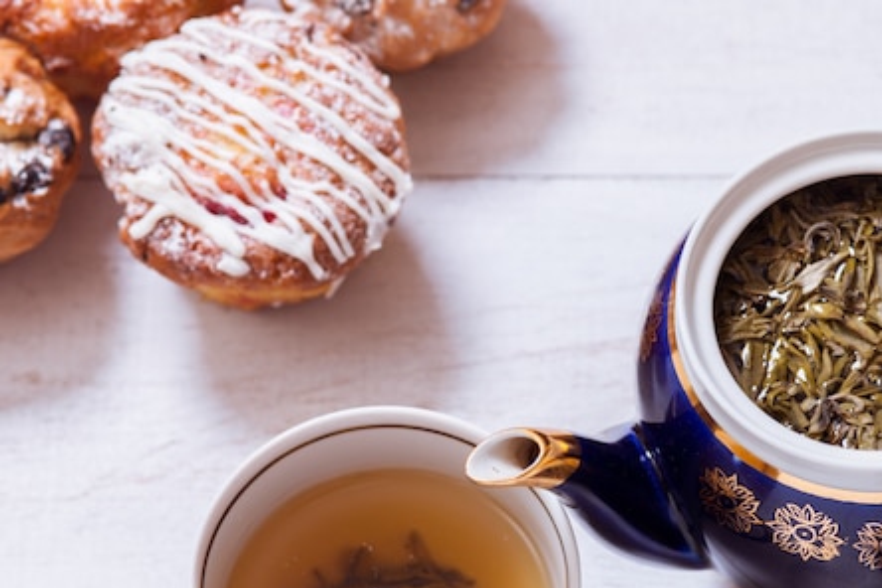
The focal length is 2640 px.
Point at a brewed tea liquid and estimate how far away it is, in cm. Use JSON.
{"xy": [388, 533], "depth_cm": 67.6}
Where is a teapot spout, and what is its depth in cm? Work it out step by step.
Position in the image: (594, 487)
Edge pixels: (485, 438), (702, 543)
Size in the image = sqrt((702 - 485)^2 + (543 - 438)^2) = 241 px
Physical size ≈ 5.7 cm
Distance = focal length * physical size / size in the image = 2640 * 5.7 / 241 = 62.4 cm
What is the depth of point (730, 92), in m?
0.753
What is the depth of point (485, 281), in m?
0.734
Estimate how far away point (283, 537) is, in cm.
66.3
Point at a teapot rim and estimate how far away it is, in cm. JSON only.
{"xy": [875, 461], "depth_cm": 59.1}
